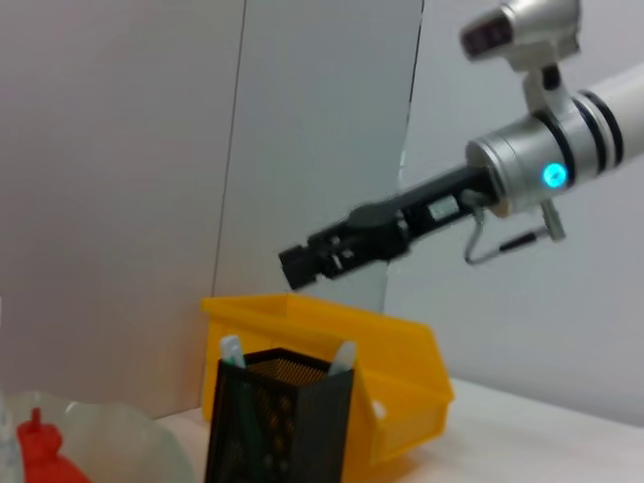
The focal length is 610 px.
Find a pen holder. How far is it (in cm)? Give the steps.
Location: (280, 415)
Edges: (213, 412), (346, 427)
Apparent size = sqrt((346 - 213)**2 + (427 - 412)**2) = 134 px
Physical size ~ 9.5 cm
Depth = focal length * physical size / apparent size = 610 * 9.5 / 134 = 43.2 cm
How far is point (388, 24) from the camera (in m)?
0.869
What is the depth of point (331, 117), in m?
0.778
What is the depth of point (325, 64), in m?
0.751
